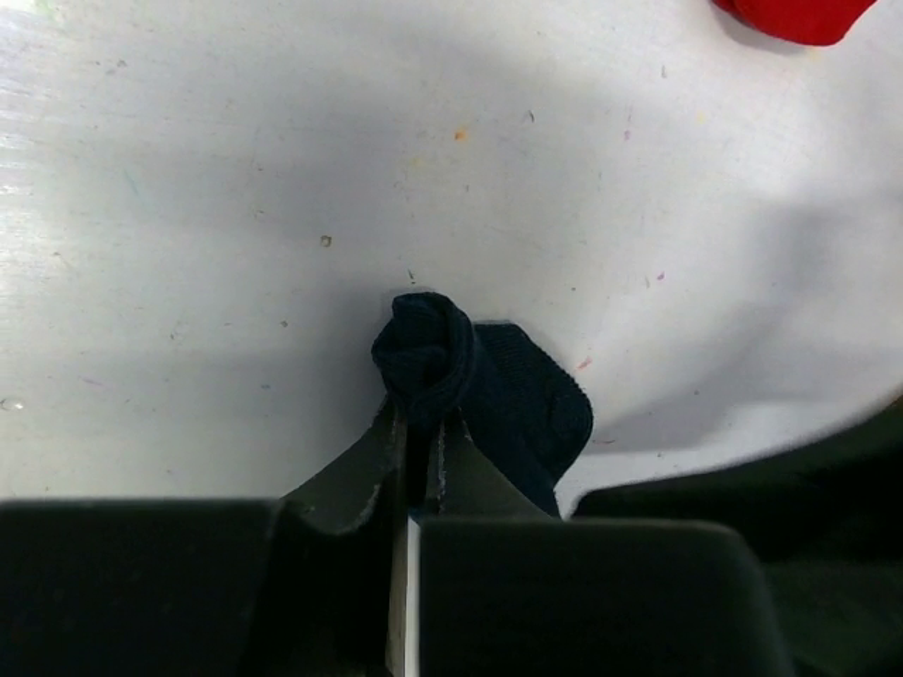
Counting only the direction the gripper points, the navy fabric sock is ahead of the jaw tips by 0.4 inches.
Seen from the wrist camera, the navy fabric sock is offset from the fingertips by 1.1 inches right.
